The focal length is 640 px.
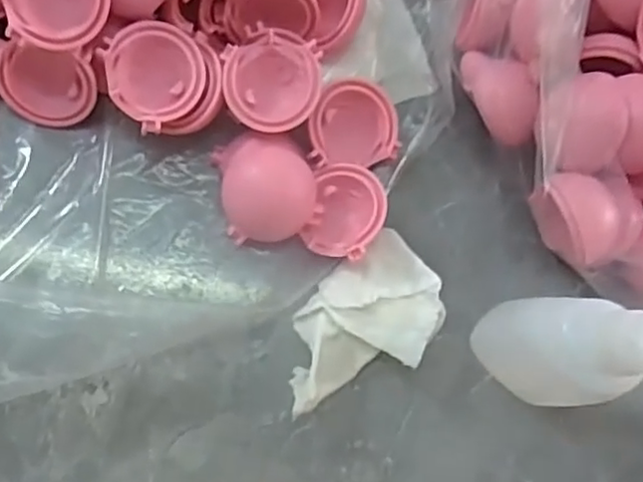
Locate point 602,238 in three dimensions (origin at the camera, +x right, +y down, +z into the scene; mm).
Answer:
(83, 0, 201)

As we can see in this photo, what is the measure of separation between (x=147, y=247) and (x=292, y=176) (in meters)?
0.051

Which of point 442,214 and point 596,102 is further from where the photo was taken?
point 442,214

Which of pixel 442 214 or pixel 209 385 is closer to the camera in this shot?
pixel 209 385

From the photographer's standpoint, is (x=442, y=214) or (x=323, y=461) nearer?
(x=323, y=461)

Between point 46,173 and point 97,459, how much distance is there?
0.301ft

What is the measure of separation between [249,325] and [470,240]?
0.269 feet

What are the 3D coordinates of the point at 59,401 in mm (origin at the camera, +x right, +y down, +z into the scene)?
(-80, 49, 184)

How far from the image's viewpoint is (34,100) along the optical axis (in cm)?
19.6

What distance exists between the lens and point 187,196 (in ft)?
0.676

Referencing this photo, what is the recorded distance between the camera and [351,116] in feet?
0.700

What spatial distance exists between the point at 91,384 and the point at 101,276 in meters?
0.034

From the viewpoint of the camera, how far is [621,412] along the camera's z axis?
0.217 m

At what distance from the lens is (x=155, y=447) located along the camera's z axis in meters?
0.187

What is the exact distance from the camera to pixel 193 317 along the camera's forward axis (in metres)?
0.198

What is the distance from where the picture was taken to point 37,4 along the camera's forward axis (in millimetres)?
178

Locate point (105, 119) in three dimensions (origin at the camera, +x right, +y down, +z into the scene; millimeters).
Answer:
(-71, -40, 205)

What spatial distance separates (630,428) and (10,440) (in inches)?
7.78

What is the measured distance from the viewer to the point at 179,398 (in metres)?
0.192

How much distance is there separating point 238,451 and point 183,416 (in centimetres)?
2.0

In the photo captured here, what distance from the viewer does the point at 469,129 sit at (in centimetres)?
23.0
